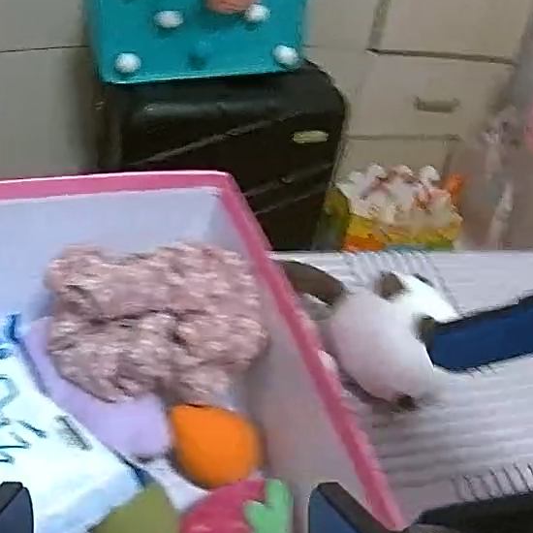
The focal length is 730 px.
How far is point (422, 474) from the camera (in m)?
0.40
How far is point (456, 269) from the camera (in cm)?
53.9
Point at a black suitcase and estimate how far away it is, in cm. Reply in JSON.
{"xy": [234, 137], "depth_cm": 98.0}
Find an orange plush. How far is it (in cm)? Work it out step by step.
Pixel: (214, 442)
Opposite edges: (173, 450), (258, 438)
Size in pixels = √((258 - 173)² + (450 - 438)²) = 86 px
Real size ≈ 4.3 cm
Depth = focal length · real size / size in pixels = 730 · 4.3 / 86 = 36.5 cm
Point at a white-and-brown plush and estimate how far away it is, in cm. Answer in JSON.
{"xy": [389, 335], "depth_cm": 39.7}
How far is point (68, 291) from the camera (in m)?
0.33
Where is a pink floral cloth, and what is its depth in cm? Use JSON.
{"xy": [156, 316], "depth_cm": 34.9}
